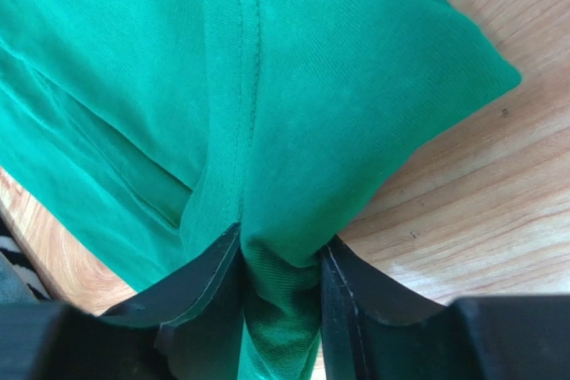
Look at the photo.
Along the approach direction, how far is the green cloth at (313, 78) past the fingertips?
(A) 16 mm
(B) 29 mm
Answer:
(A) 16 mm
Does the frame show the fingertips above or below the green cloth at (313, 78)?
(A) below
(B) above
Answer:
(A) below
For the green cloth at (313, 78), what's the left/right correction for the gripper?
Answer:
right by 9 mm
